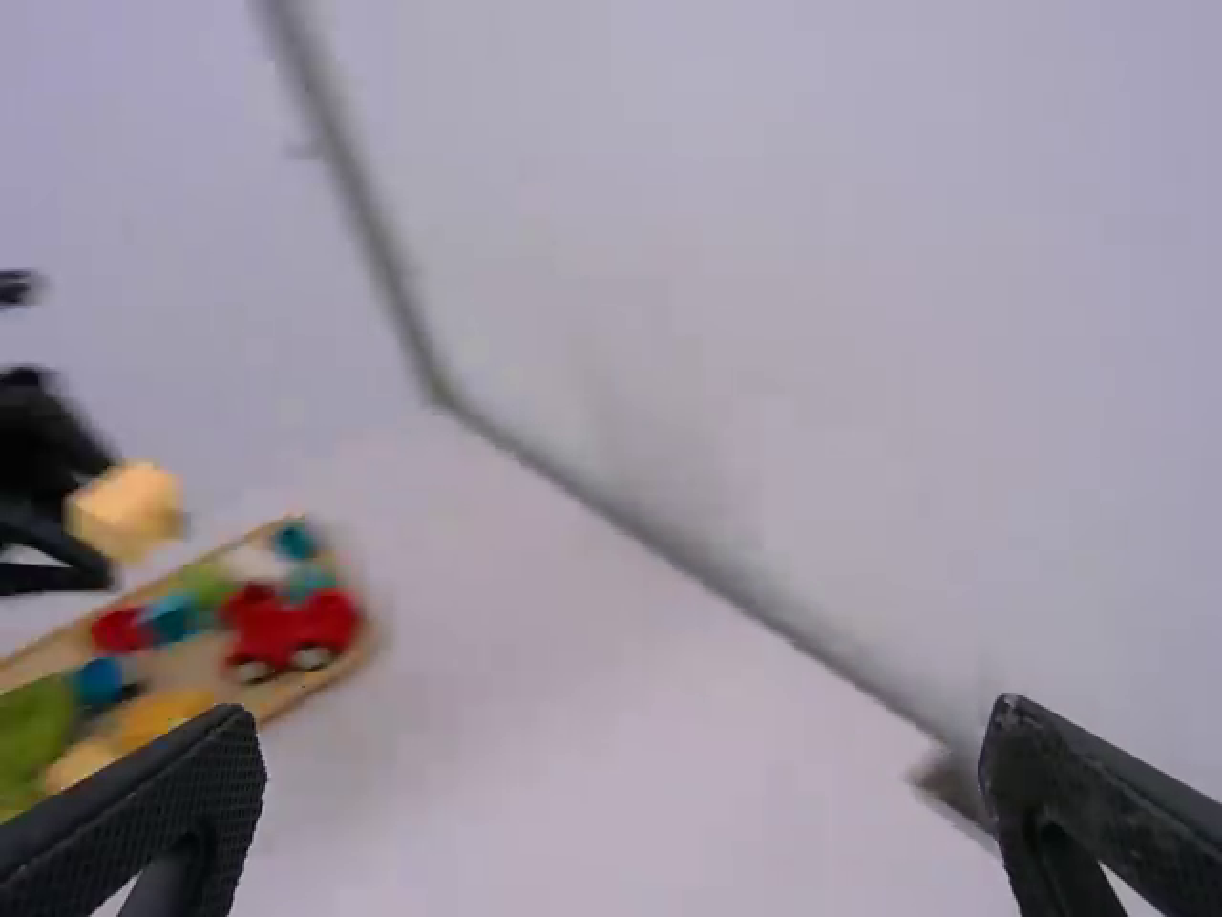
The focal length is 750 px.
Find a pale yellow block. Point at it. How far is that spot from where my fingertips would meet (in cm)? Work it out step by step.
Where the fingertips would meet: at (618, 742), depth ≈ 9.5 cm
Pale yellow block: at (125, 511), depth ≈ 30.2 cm
Forward = object depth - fingertip depth = 30.2 - 9.5 = 20.7 cm
Right of the fingertips ≈ -19.9 cm
Down from the fingertips ≈ -1.7 cm
Distance = √(forward² + right² + down²) = √(20.7² + (-19.9)² + (-1.7)²) = 28.8 cm
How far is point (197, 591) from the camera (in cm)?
65.0
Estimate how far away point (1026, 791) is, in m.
0.08
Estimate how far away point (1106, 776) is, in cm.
7.1
